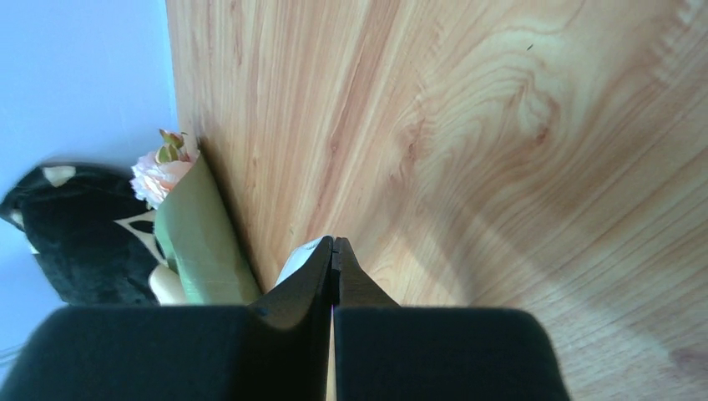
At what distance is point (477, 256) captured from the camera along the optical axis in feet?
0.510

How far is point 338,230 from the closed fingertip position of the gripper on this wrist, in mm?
105

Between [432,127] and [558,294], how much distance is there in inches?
3.24

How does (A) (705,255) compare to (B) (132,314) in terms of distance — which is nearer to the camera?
(B) (132,314)

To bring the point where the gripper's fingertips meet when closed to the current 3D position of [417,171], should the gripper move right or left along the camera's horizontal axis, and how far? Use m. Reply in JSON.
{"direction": "right", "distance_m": 0.038}

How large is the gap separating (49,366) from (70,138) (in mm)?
747

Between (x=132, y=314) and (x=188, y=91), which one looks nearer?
(x=132, y=314)

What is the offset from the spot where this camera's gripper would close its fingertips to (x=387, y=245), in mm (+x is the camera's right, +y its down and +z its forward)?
(27, 8, 60)

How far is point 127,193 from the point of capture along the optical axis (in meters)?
0.709

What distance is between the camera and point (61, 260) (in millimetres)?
632

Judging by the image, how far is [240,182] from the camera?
0.427m

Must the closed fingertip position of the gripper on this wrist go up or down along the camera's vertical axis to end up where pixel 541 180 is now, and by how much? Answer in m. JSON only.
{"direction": "up", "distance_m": 0.026}

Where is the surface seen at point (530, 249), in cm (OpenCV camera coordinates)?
(6.7, 1.9, 13.3)

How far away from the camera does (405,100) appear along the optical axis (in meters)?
0.168

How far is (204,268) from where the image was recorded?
1.406 feet

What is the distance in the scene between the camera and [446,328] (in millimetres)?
32

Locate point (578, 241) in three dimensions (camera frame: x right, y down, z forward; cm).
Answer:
(7.5, 1.4, 11.8)

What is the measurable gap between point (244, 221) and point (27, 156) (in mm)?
447

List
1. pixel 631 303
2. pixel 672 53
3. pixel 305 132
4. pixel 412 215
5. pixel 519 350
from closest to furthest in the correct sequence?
pixel 519 350 → pixel 672 53 → pixel 631 303 → pixel 412 215 → pixel 305 132

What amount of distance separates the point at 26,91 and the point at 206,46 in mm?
345

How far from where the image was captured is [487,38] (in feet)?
0.416

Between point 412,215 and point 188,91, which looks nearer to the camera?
point 412,215

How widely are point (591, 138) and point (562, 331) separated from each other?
0.071 metres

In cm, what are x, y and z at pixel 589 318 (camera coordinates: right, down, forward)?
(8.1, 4.1, 12.1)

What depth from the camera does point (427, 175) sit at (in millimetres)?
168

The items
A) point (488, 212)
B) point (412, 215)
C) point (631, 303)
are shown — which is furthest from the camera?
point (412, 215)

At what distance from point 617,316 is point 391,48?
0.450ft
